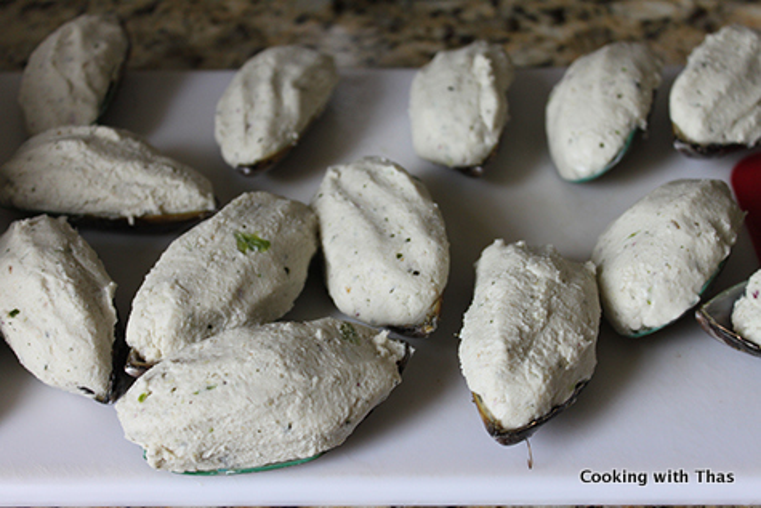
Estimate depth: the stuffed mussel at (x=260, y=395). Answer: 0.343 metres
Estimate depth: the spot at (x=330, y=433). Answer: 0.349 metres
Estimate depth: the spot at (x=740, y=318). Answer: 0.374 metres
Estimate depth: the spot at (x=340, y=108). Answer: 0.477 metres
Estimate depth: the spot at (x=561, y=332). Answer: 0.359 metres
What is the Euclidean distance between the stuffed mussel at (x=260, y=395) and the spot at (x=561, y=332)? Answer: 0.097 metres
